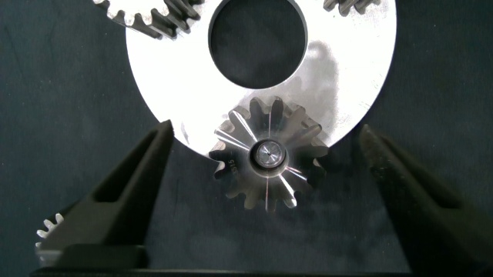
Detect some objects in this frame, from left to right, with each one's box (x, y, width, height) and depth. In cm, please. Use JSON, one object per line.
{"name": "metal bevel gear", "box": [35, 213, 29, 36], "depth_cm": 13.4}
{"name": "metal bevel gear", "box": [92, 0, 110, 38], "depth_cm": 11.0}
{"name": "metal spur gear", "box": [210, 98, 118, 114], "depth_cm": 11.0}

